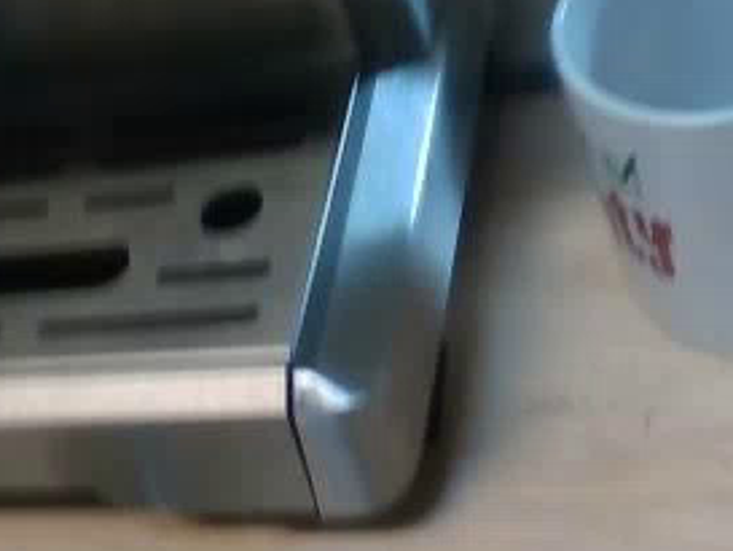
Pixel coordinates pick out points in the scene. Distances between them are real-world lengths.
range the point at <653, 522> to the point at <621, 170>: 3.5 inches
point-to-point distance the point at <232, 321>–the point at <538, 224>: 4.5 inches
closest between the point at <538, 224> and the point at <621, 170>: The point at <621, 170>
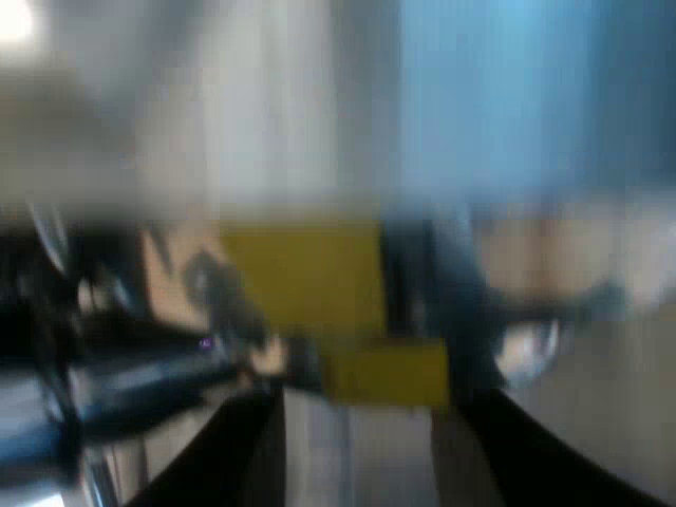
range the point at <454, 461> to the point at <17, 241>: 4.3 inches
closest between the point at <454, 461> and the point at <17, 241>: The point at <454, 461>
